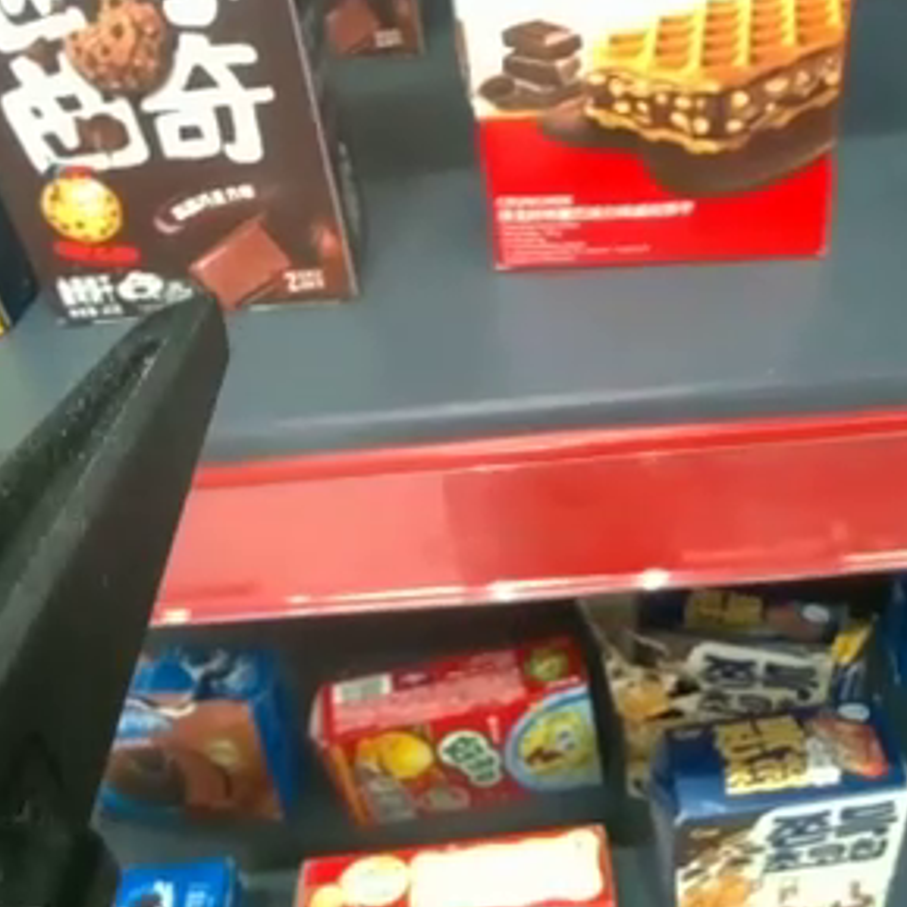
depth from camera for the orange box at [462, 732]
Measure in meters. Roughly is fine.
Roughly 0.57 meters from the viewpoint.

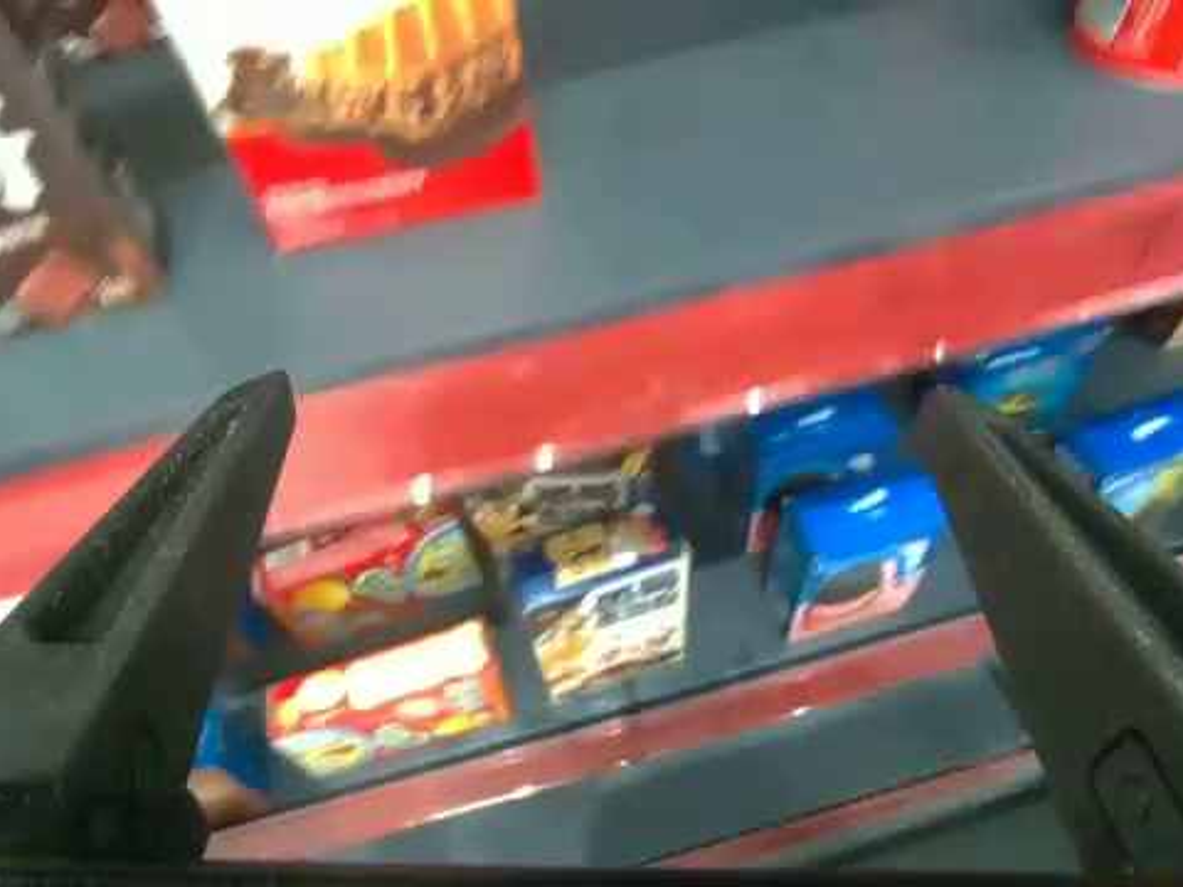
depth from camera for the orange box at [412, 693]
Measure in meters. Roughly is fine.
Roughly 0.52 meters from the viewpoint.

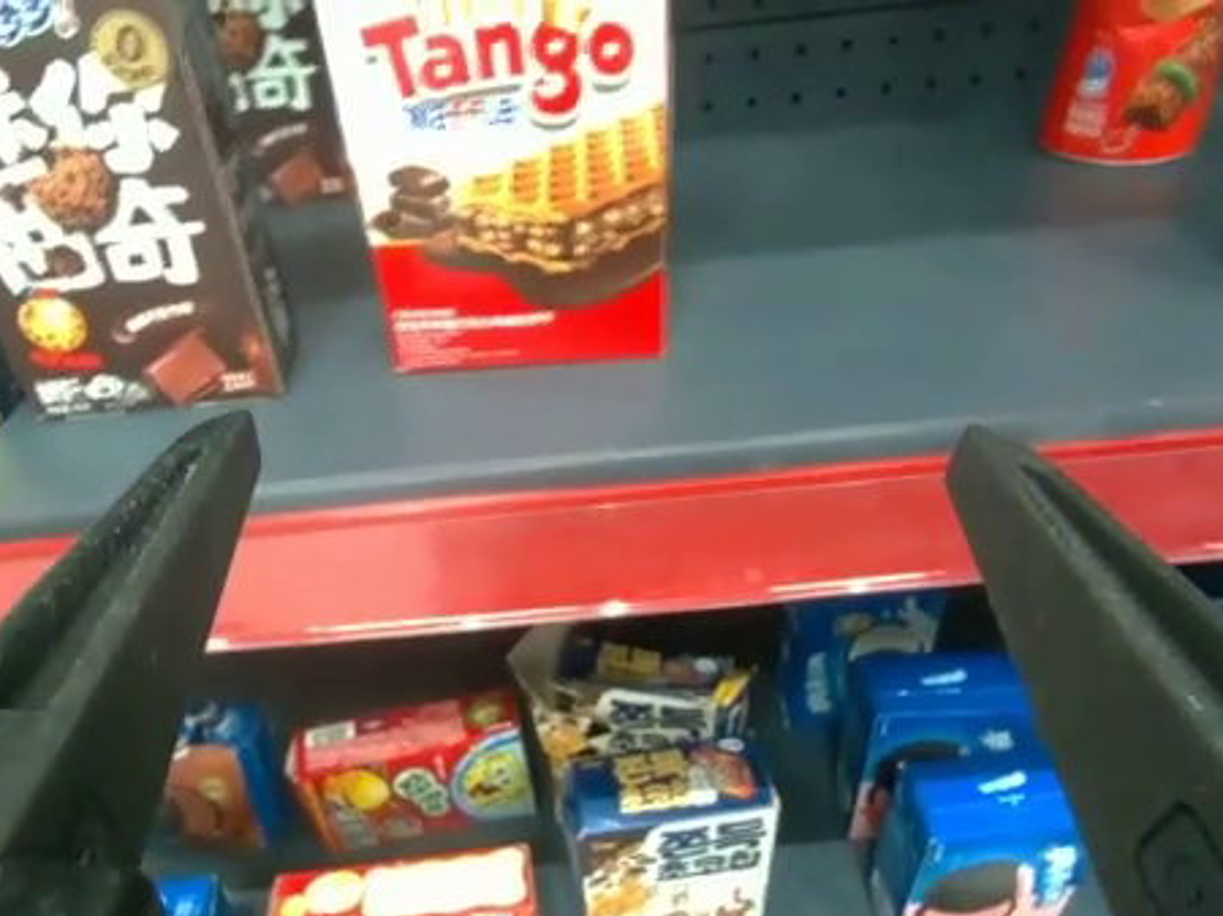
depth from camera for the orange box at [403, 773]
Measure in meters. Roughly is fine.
Roughly 0.59 meters from the viewpoint.

